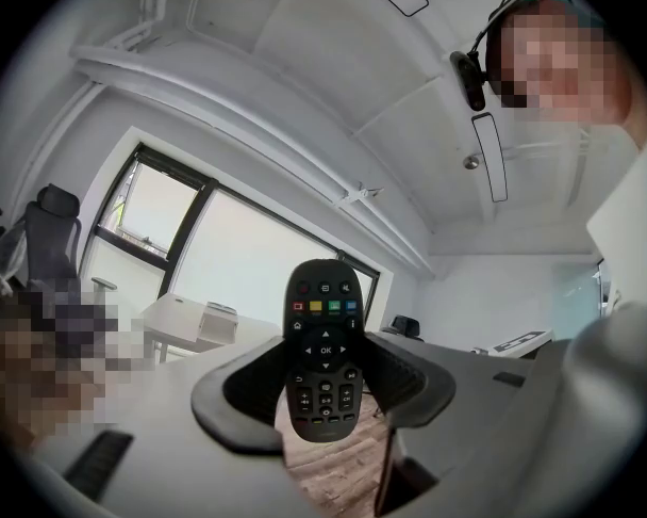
how much deeper in the frame is the spot at pixel (244, 307) than the black remote control located at (322, 350)
=> around 142 cm
how much deeper in the frame is the spot at pixel (435, 265) than the spot at pixel (461, 277)
=> around 46 cm
Please determine how far apart the spot at pixel (264, 189) and the black remote control located at (322, 350) are.
=> around 146 cm
For the log: distance between the spot at pixel (281, 173) and the spot at pixel (461, 277)?
=> around 323 cm
Give me the range from the camera to the spot at pixel (282, 182).
=> around 138 cm
The spot at pixel (435, 265) to the spot at pixel (282, 182), how far?
=> around 310 cm
What depth would a depth sensor at the camera report for the spot at pixel (264, 189)?
=> around 128 cm
Tell me the distance from the camera to the spot at pixel (281, 173).
=> around 134 cm
